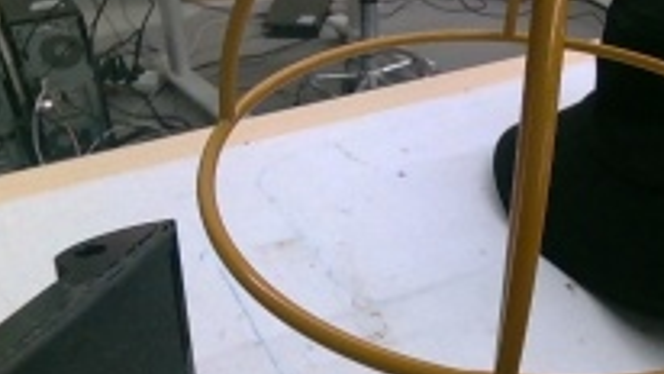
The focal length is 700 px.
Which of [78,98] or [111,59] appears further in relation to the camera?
[111,59]

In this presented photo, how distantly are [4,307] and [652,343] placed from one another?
0.353m

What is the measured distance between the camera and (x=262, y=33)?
247.2 centimetres

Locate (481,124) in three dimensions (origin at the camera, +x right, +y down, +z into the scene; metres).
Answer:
(0.123, -0.052, 0.564)

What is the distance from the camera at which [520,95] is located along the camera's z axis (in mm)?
607

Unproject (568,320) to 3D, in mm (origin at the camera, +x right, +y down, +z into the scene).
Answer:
(131, 74, 371)

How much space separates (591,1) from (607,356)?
8.450ft

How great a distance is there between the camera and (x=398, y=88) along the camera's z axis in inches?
25.23

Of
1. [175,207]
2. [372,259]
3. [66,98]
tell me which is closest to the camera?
[372,259]

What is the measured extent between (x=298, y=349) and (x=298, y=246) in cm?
8.7

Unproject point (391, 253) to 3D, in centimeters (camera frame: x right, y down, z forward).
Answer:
(3.8, 4.1, 43.0)

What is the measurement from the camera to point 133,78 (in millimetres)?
2123

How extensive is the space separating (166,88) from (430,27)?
955 mm

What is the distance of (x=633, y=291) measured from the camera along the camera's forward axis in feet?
1.187

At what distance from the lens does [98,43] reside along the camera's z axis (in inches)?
94.61

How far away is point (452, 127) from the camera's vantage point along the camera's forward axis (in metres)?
0.559

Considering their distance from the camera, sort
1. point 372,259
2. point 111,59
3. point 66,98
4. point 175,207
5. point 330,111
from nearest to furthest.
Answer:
point 372,259 < point 175,207 < point 330,111 < point 66,98 < point 111,59

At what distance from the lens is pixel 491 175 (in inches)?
19.67

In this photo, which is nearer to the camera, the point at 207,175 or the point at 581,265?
the point at 207,175

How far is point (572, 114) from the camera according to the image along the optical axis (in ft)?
1.476

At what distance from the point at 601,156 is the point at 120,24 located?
8.036ft

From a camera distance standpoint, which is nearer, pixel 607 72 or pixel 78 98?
pixel 607 72

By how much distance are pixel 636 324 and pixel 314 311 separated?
0.179m
